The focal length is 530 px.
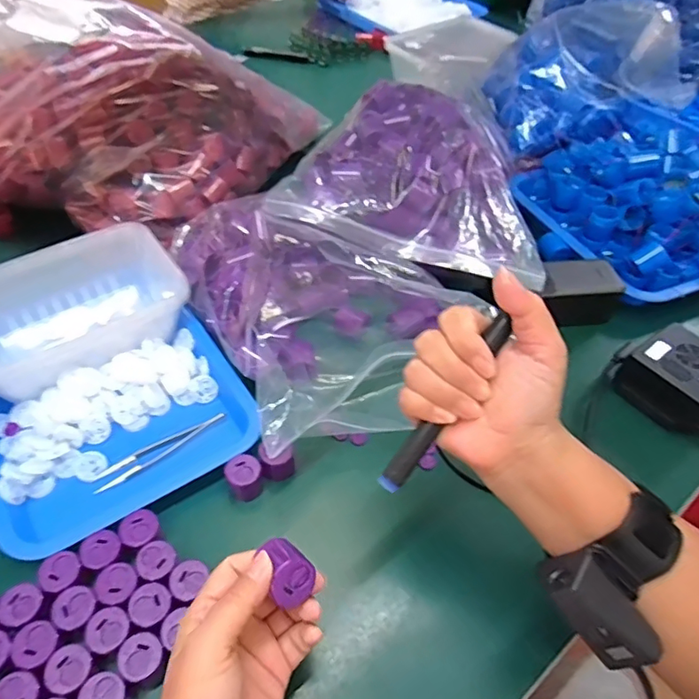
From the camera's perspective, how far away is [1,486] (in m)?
0.402

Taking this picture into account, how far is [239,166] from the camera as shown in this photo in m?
0.662

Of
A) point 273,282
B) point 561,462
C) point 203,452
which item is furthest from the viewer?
point 273,282

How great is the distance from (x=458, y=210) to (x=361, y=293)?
0.131 metres

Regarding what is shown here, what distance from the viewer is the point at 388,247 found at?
565 mm

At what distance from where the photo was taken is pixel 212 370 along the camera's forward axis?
50.3cm

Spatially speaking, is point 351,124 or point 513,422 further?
point 351,124

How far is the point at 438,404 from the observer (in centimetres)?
31.9

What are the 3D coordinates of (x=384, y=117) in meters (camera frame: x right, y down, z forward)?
(0.038, -0.266, 0.620)

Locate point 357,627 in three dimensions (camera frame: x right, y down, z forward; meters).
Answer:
(0.005, 0.202, 0.382)

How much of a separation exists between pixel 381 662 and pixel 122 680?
0.171 m

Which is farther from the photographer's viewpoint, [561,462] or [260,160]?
[260,160]

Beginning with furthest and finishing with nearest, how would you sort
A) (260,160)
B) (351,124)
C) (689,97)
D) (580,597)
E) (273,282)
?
(689,97)
(260,160)
(351,124)
(273,282)
(580,597)

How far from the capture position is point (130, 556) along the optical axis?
0.374 m

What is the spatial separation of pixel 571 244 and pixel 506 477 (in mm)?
423

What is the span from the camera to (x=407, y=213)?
579 mm

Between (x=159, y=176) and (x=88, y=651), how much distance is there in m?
0.477

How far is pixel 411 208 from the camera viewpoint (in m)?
0.578

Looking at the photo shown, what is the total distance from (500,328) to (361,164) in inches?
12.69

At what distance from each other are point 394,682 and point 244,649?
11.3 cm

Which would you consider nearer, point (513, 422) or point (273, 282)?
point (513, 422)

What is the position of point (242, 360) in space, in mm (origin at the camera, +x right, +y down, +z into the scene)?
(-99, 10, 477)

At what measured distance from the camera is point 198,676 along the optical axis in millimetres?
254
